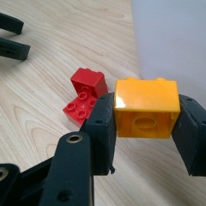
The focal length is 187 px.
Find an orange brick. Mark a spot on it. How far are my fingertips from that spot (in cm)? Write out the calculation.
Where the fingertips would meet: pixel (143, 113), depth ~ 11.2 cm
Orange brick: pixel (145, 106), depth ~ 8.6 cm
Ahead = object depth - fingertip depth = 8.6 - 11.2 = -2.6 cm
Right of the fingertips ~ -0.1 cm
Down from the fingertips ~ -0.5 cm
Straight-line distance = sqrt(ahead**2 + right**2 + down**2) = sqrt((-2.6)**2 + (-0.1)**2 + (-0.5)**2) = 2.6 cm
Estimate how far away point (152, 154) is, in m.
0.172
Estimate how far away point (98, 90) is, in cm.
19.6
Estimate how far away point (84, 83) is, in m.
0.191
